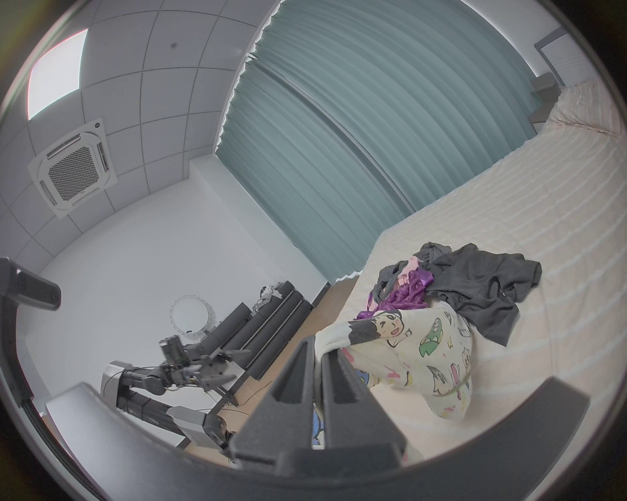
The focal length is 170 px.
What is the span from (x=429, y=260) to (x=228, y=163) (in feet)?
9.350

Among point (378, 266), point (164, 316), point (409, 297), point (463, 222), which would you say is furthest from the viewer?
point (164, 316)

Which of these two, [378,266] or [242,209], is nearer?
[378,266]

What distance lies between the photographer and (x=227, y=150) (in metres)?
2.164

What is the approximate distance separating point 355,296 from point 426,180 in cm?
114.9

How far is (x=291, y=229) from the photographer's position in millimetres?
2364

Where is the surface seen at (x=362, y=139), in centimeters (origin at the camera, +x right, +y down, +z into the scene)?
(43.5, -97.3, 127.6)

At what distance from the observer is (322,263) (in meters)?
2.435

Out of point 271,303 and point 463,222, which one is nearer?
point 463,222

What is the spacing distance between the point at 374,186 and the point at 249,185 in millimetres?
1789

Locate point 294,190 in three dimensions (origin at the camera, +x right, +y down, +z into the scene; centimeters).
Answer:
(-22.6, -72.8, 198.3)

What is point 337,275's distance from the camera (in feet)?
7.881

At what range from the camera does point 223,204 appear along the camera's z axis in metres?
2.139

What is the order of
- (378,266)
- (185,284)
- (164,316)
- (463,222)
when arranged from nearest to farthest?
(463,222) → (378,266) → (164,316) → (185,284)

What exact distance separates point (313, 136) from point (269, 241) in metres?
1.437

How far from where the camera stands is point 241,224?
7.136 ft

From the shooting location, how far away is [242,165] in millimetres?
2183

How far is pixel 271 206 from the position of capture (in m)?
2.331

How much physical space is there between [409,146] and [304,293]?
2075 millimetres

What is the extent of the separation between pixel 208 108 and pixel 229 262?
6.958 feet

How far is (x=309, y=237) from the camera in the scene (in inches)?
89.56

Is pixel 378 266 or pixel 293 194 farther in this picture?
pixel 293 194

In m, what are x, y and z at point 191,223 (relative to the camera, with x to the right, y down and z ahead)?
(-1.765, -0.393, 2.125)
